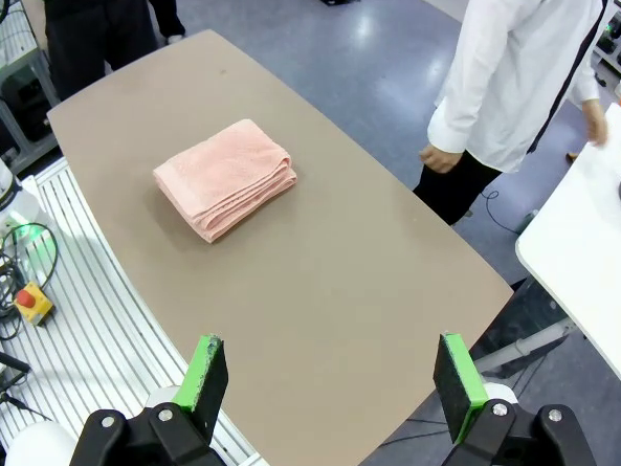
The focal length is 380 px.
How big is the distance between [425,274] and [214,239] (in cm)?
42.9

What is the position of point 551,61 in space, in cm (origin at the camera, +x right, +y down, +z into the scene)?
(52.6, -38.3, 65.2)

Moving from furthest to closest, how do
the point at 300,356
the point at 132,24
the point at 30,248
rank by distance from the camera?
the point at 132,24 > the point at 30,248 > the point at 300,356

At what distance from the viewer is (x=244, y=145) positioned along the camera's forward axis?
2.577ft

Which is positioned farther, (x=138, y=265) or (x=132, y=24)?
(x=132, y=24)

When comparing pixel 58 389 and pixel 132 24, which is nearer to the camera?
pixel 58 389

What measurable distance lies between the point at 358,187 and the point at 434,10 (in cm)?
318.2

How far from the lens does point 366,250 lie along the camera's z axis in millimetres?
751

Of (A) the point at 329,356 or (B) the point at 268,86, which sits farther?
(B) the point at 268,86

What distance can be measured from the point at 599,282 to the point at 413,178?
1.293 metres

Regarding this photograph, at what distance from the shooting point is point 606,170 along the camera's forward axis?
98.0 centimetres

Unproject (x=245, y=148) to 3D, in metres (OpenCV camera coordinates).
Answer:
(-0.138, -0.180, 0.782)

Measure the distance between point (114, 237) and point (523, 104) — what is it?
3.149 feet

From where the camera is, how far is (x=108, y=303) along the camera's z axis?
0.792 m

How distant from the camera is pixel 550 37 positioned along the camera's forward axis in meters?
0.604

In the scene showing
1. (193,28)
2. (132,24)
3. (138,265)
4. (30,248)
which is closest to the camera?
(138,265)

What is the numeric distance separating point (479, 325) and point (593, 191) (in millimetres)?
655

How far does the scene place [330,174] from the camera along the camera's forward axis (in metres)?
0.838

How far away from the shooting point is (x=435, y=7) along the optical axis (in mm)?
3079

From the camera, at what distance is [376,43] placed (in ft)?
8.548

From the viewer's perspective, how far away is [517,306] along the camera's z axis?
1.343 meters

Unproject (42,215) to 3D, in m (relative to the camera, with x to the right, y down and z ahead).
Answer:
(-0.758, -0.056, 0.881)

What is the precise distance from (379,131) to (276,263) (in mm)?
1619
